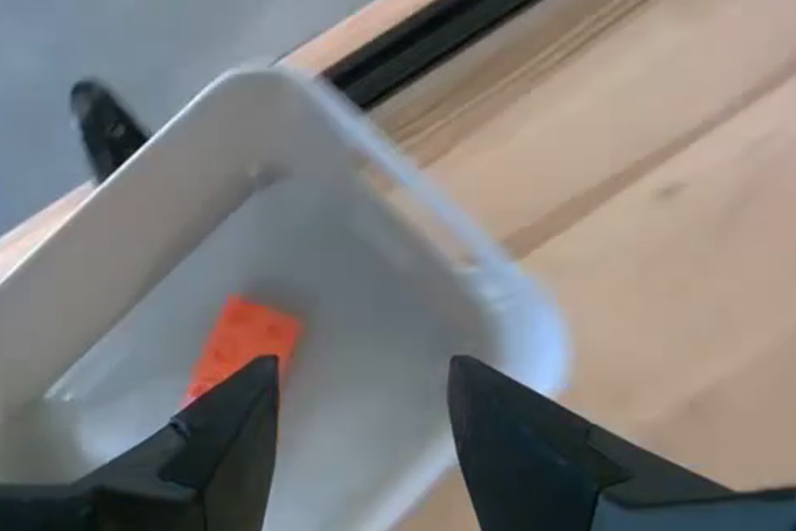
Prompt: Horizontal centring check: should the white tray at <241, 210> move left or right, with the camera held still?
Response: right

Prompt: Relative to the gripper, is the orange block at <256, 332> on the right or the left in this photo?
Response: left

Prompt: Within the camera frame, is the orange block at <256, 332> situated up or down from the white tray at <241, 210>?
Response: down

